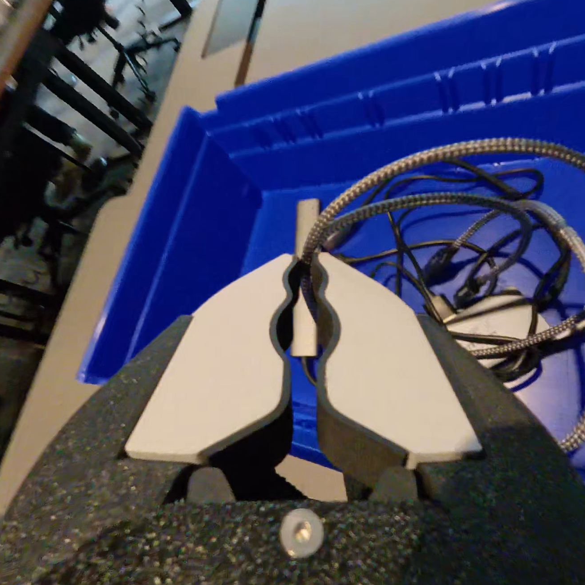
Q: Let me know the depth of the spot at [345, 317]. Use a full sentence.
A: Measured from the camera, the spot at [345, 317] is 96 millimetres away.
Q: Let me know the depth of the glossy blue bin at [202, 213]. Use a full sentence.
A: Measured from the camera, the glossy blue bin at [202, 213] is 291 millimetres away.
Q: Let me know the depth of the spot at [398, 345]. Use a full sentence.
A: Measured from the camera, the spot at [398, 345] is 87 millimetres away.
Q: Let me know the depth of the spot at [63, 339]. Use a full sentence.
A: Measured from the camera, the spot at [63, 339] is 438 millimetres away.
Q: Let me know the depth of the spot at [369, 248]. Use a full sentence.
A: Measured from the camera, the spot at [369, 248] is 269 millimetres away.
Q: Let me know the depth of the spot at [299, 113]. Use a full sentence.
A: Measured from the camera, the spot at [299, 113] is 248 millimetres away.
